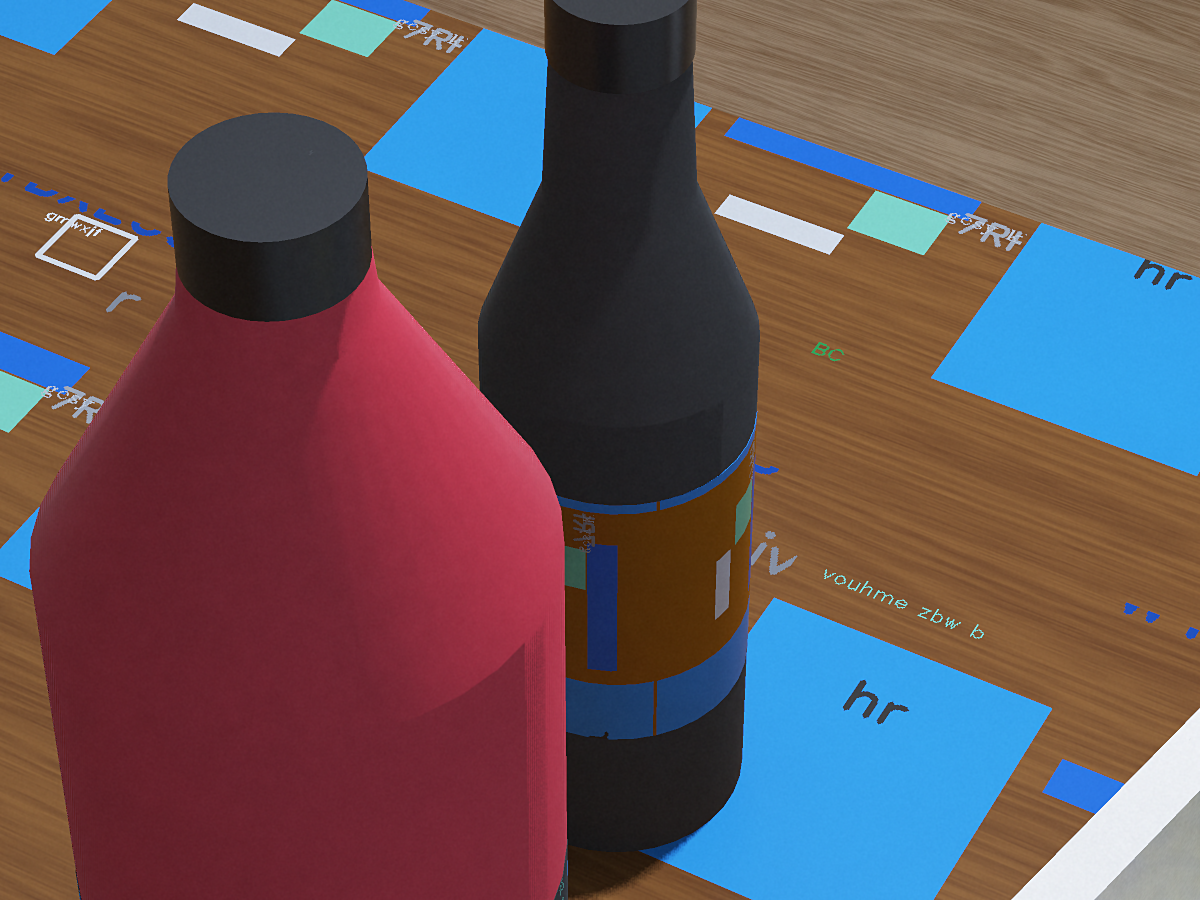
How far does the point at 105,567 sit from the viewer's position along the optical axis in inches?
23.02

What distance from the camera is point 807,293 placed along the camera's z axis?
3.283ft

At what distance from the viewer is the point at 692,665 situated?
825 millimetres

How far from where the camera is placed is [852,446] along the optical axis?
0.96m

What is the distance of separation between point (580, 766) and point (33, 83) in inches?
12.77

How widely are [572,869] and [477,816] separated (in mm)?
251

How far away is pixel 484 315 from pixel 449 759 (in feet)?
0.67

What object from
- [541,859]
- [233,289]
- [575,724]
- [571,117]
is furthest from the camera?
[575,724]

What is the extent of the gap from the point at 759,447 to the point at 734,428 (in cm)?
17.5

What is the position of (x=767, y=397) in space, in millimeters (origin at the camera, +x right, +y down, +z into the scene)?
(44, -14, 972)

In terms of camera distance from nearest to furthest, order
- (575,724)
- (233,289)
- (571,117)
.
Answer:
1. (233,289)
2. (571,117)
3. (575,724)

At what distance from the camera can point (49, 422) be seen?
96.5cm

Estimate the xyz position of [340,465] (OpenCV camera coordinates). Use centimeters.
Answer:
(-4.0, 0.2, 56.9)

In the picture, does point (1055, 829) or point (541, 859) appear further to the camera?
point (1055, 829)

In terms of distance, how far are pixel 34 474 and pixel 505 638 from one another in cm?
38.3

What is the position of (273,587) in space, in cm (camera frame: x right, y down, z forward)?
(-5.0, 2.1, 57.3)

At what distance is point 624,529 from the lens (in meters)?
0.79

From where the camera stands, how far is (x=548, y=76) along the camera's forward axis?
2.414ft

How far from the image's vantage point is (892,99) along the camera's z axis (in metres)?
2.27

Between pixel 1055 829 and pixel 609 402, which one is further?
pixel 1055 829

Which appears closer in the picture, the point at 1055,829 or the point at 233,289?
the point at 233,289

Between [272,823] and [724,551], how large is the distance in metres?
0.23

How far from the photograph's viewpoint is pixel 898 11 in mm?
2329
